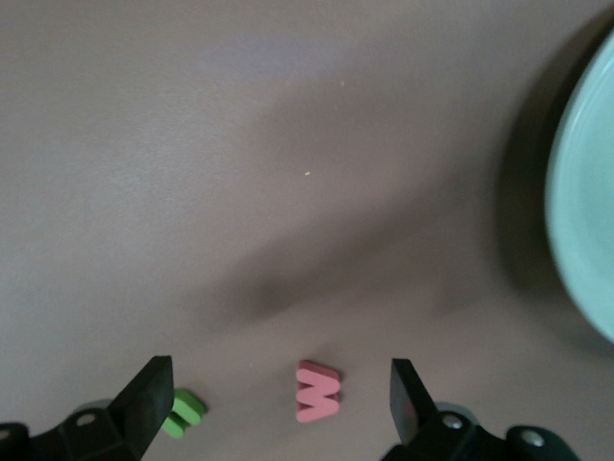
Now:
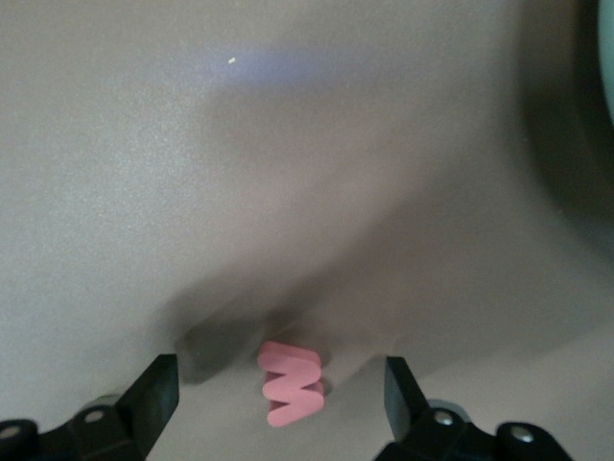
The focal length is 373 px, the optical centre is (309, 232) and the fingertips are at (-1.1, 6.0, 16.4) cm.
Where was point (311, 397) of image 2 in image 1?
[331, 403]
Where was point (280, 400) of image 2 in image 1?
[307, 403]
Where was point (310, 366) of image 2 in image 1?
[332, 381]
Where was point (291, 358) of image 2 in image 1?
[318, 374]
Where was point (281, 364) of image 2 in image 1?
[310, 378]
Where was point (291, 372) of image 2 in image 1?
[317, 384]
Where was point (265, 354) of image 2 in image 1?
[300, 370]
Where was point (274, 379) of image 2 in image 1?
[305, 388]
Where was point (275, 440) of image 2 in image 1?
[302, 433]
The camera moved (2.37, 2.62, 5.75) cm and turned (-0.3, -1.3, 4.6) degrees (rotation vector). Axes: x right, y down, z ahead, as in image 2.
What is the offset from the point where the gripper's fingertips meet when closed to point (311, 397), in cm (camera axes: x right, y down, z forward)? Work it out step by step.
Same point in image 1: (331, 403)
Lens distortion: small
Without the rotation = (331, 403) rotated by (0.3, 1.3, -4.6) degrees = (353, 398)
Shift in x = 353 - 311 = 42 px
Pixels from centre = 353 - 309 = 44 px
Depth = (focal length * move right - pixels from centre * move ahead) / shift = (373 * 2.37 - 44 * 5.75) / 42 = (884.01 - 253) / 42 = 631.01 / 42 = 15.0 cm
Right of the camera = (x - centre x) * depth / focal length = (311 - 309) * 15.0 / 373 = 0.1 cm
Down from the camera = (y - centre y) * depth / focal length = (397 - 232) * 15.0 / 373 = 6.6 cm
From the fingertips = (right, down, depth) - fingertips = (0.1, 6.6, 15.0) - (-1.1, 6.0, 16.4) = (1.2, 0.6, -1.4) cm
If I closed now, would that point be between the fingertips? yes
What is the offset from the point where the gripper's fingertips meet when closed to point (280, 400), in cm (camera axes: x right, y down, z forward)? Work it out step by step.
Same point in image 1: (307, 403)
Lens distortion: small
Without the rotation = (307, 403) rotated by (0.3, 1.3, -4.6) degrees = (329, 400)
Shift in x = 329 - 280 = 49 px
Pixels from centre = 329 - 309 = 20 px
Depth = (focal length * move right - pixels from centre * move ahead) / shift = (373 * 2.37 - 20 * 5.75) / 49 = (884.01 - 115) / 49 = 769.01 / 49 = 15.7 cm
Right of the camera = (x - centre x) * depth / focal length = (280 - 309) * 15.7 / 373 = -1.2 cm
Down from the camera = (y - centre y) * depth / focal length = (400 - 232) * 15.7 / 373 = 7.1 cm
From the fingertips = (right, down, depth) - fingertips = (-1.2, 7.1, 15.7) - (-1.1, 6.0, 16.4) = (-0.1, 1.1, -0.7) cm
If I closed now, would that point be between the fingertips? maybe
